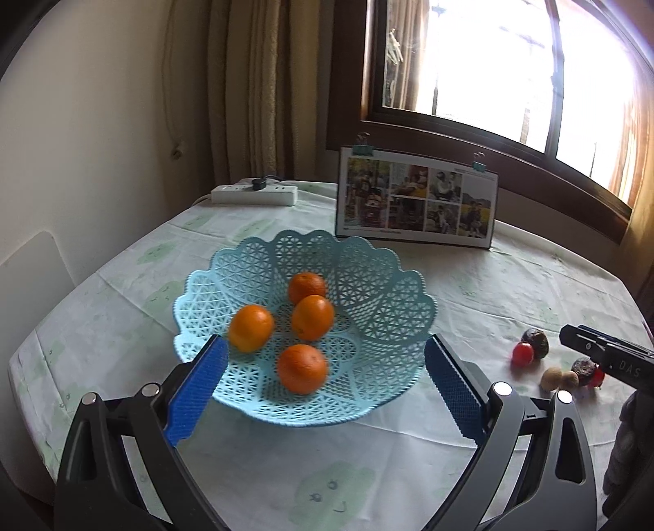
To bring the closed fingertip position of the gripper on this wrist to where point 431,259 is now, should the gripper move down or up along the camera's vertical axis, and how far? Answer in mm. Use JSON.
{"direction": "up", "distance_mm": 48}

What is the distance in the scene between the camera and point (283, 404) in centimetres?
15.4

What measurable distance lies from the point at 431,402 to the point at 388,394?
71 mm

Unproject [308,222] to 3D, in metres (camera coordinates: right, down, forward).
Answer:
(-0.028, -0.077, 0.428)

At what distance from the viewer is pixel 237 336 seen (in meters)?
0.190

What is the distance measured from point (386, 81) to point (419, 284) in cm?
85.8

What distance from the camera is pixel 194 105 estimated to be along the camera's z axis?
2.027 ft

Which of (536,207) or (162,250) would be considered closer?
(162,250)

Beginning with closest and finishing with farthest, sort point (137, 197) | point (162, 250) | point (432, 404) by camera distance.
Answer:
point (432, 404) < point (162, 250) < point (137, 197)

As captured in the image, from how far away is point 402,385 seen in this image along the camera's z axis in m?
0.136

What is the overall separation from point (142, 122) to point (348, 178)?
630mm

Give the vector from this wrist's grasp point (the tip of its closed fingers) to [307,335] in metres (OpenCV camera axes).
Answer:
(-0.015, 0.023, 0.079)

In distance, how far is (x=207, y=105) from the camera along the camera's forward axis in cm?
65.8

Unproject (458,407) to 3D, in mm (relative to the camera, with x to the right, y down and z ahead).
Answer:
(48, 50, 71)

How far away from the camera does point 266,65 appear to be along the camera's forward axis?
53.4 cm

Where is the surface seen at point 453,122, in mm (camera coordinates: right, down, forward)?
(452, -511, 690)

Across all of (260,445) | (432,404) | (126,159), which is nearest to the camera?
(260,445)

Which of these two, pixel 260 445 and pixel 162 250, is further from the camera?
pixel 162 250

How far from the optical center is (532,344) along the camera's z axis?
0.197 metres

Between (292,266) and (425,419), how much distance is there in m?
0.208

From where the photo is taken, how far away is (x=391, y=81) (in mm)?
726

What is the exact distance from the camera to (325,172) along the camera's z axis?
33.35 inches

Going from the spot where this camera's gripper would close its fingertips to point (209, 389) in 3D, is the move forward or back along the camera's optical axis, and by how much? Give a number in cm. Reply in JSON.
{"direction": "back", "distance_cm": 4.6}

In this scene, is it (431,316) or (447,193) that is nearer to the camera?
(431,316)

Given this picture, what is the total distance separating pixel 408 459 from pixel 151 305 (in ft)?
0.987

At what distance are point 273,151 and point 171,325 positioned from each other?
63.6 cm

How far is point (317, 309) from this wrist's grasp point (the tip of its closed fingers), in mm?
82
